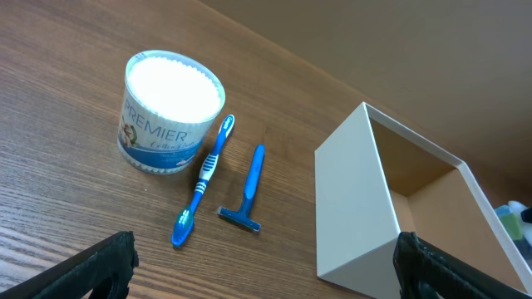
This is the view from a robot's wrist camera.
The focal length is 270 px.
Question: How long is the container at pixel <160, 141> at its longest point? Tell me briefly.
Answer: Approximately 10.9 cm.

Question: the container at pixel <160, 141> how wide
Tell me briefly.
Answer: Close to 7.0 cm.

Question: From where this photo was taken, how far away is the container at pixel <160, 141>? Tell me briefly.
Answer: Roughly 21.7 cm from the viewpoint.

